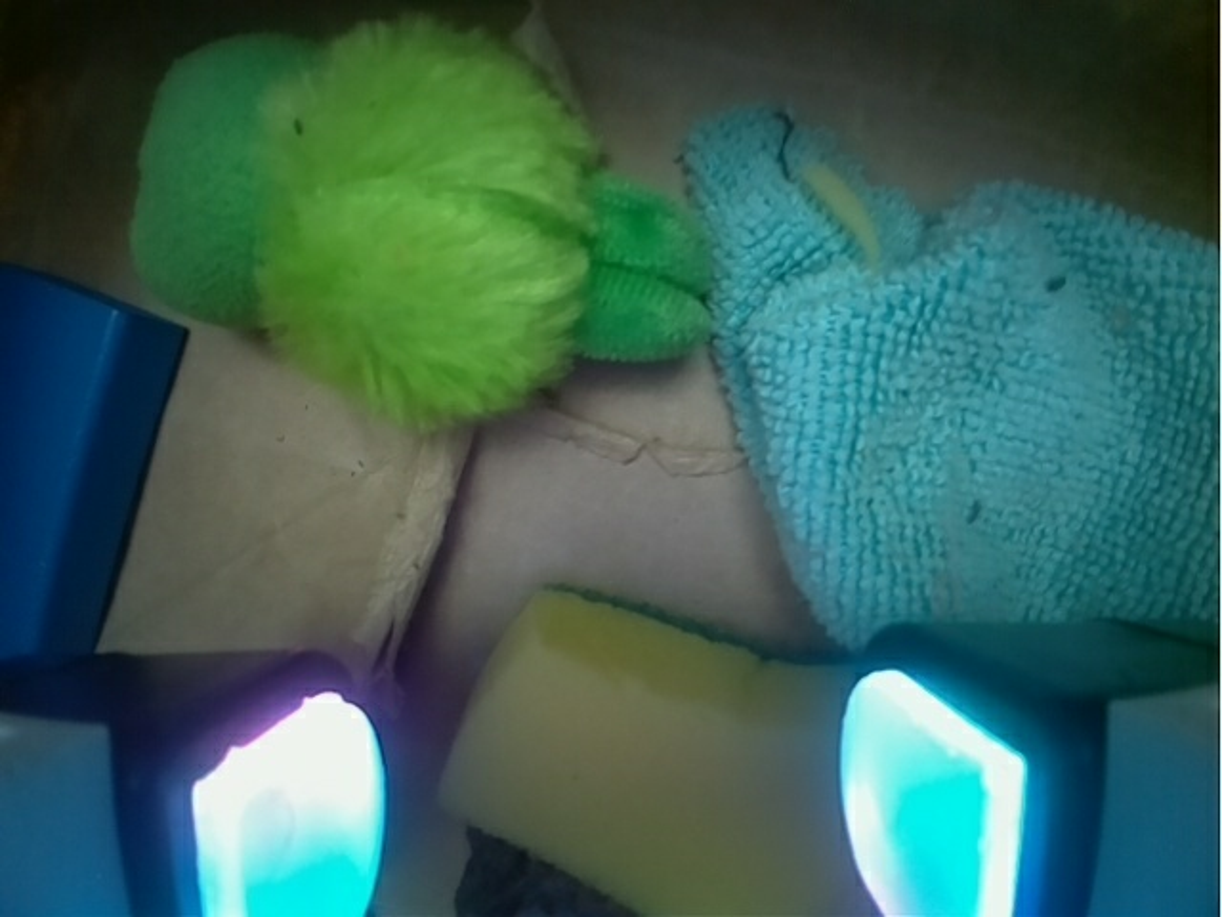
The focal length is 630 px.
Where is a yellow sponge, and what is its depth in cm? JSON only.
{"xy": [655, 759], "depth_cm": 8.0}
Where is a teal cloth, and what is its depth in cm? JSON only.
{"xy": [978, 415], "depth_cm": 8.5}
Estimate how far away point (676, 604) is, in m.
0.10
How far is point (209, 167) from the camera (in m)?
0.07
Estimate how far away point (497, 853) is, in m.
0.09
